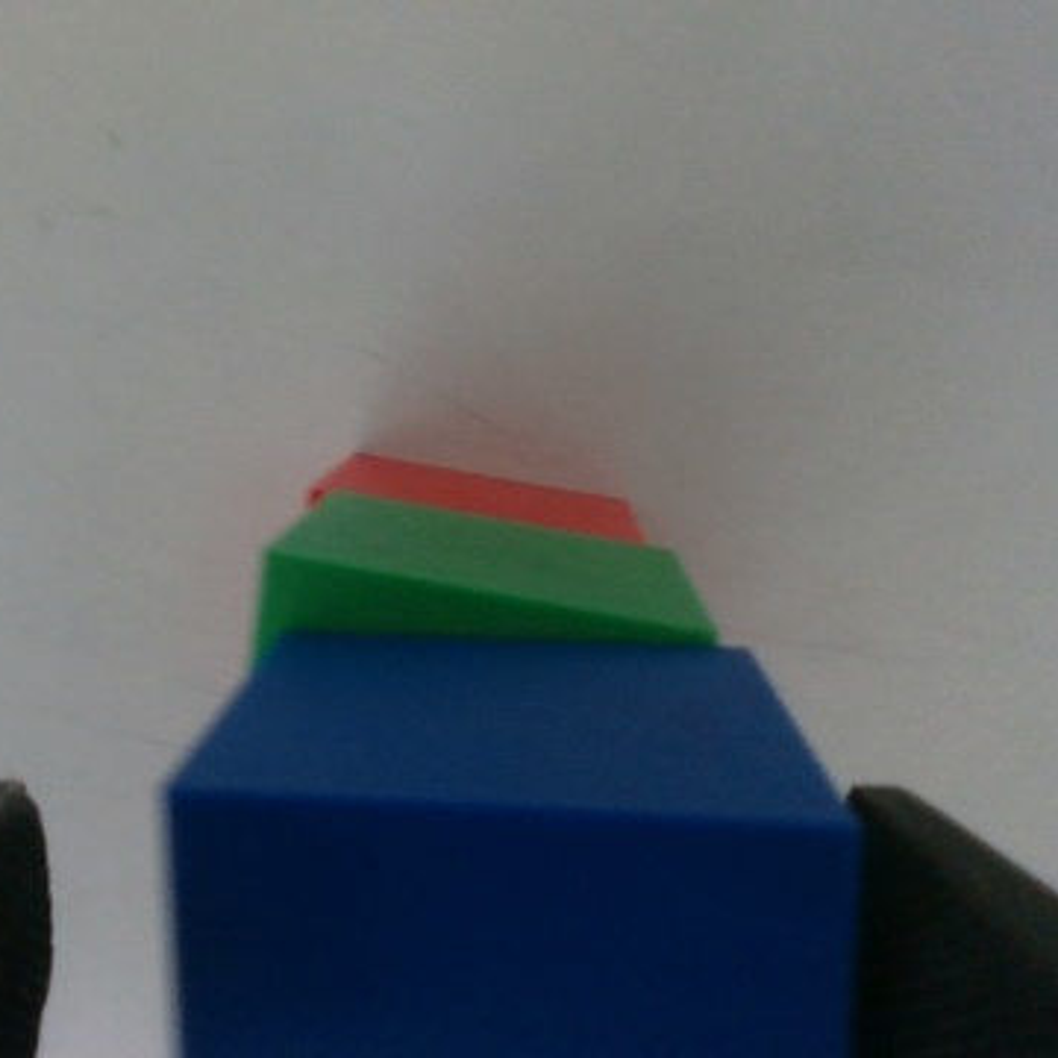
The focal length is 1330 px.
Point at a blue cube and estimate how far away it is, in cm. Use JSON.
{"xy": [515, 836], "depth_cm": 11.0}
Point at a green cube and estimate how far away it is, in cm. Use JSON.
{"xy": [386, 568], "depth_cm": 16.1}
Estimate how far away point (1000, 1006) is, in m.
0.088
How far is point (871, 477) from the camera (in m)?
0.228
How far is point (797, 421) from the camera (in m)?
0.228
